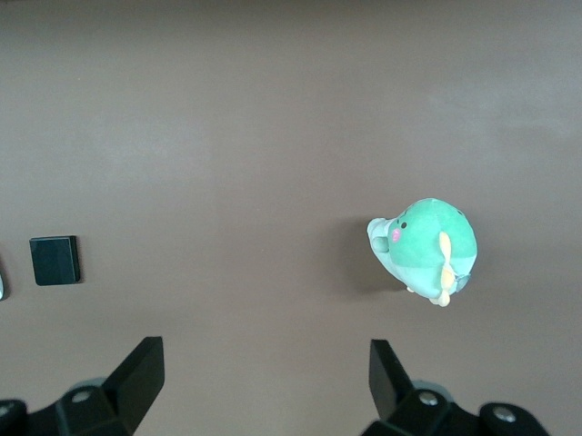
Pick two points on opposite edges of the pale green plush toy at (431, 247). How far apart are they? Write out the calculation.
True span ~ 11.0 cm
Edges: (398, 216), (467, 281)
Span in pixels = sqrt((467 - 398)**2 + (281 - 216)**2) = 95 px
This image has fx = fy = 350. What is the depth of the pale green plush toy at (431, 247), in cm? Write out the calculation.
Distance = focal length * true span / span in pixels = 350 * 11.0 / 95 = 40.5 cm
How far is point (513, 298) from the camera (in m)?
0.59
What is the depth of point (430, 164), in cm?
57.3
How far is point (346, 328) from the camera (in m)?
0.61
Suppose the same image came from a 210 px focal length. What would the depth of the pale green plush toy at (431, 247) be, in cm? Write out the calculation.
Distance = focal length * true span / span in pixels = 210 * 11.0 / 95 = 24.3 cm
